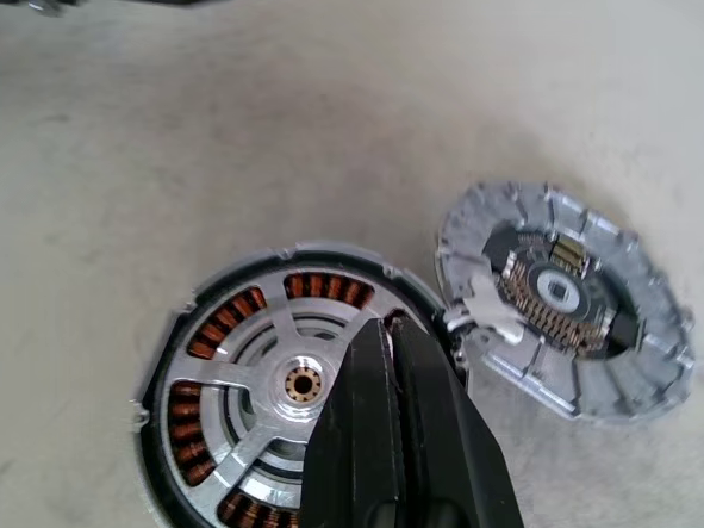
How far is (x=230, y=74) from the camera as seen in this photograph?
0.755 ft

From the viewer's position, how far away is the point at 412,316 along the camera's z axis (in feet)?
0.431

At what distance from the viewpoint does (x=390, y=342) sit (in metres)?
0.092

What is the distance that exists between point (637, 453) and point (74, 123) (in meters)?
0.260

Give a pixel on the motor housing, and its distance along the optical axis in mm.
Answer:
(162, 455), 111 mm

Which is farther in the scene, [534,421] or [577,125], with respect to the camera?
[577,125]

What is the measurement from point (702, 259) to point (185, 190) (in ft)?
0.671

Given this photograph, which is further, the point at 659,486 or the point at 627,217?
the point at 627,217

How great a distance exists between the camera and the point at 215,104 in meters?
0.220

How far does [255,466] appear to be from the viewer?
0.113 meters

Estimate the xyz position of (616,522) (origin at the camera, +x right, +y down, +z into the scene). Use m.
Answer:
(0.077, 0.075, 0.137)

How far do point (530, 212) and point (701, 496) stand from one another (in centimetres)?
10.1

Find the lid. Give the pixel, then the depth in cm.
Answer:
(564, 303), 15.8 cm

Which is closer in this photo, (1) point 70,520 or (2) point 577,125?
(1) point 70,520

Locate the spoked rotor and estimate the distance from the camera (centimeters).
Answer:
[278,392], 12.2 centimeters

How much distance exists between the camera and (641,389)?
140 mm

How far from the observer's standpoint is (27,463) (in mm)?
141

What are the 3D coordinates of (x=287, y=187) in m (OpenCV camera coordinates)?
(-0.027, -0.032, 0.196)

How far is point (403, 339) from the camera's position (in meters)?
0.085

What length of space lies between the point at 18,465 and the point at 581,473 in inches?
6.88
